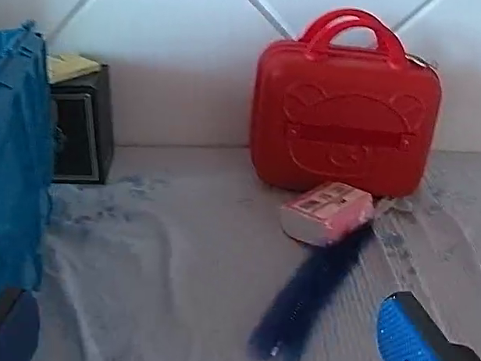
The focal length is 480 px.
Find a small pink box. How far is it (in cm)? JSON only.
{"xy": [323, 217], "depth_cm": 64.1}
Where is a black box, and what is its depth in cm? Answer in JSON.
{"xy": [81, 127], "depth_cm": 73.2}
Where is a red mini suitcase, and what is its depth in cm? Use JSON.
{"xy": [347, 119], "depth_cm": 69.7}
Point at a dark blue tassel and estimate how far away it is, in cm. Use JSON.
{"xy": [311, 299], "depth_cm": 58.8}
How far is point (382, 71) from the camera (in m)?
0.668
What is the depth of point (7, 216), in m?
0.388
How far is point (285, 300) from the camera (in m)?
0.587
